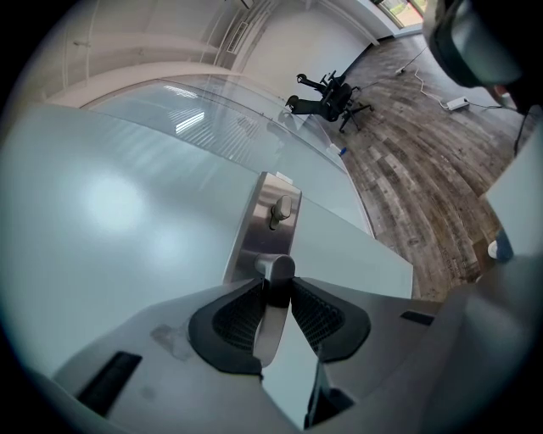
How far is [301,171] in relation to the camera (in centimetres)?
82.5

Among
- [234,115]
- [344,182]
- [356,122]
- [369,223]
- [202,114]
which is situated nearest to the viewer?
[202,114]

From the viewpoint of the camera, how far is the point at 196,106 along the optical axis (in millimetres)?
639

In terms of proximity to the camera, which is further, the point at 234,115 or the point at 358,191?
the point at 358,191

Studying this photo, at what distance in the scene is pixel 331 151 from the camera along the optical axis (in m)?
1.621

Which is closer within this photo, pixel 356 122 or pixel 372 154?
pixel 372 154

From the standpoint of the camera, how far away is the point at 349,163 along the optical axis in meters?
1.469

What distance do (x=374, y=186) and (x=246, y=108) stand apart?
142.2cm

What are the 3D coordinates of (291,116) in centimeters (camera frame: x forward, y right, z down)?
(160.2, 27.7, -148.6)

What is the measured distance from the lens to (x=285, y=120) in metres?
1.300

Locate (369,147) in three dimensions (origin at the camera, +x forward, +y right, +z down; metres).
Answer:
(1.208, 1.155, -0.826)

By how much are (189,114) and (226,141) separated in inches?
13.40

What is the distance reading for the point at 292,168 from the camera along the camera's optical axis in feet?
2.575

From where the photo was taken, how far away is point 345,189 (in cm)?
109.3

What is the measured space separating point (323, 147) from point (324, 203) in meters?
1.185

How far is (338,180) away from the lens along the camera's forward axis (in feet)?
3.630

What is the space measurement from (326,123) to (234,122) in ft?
8.958
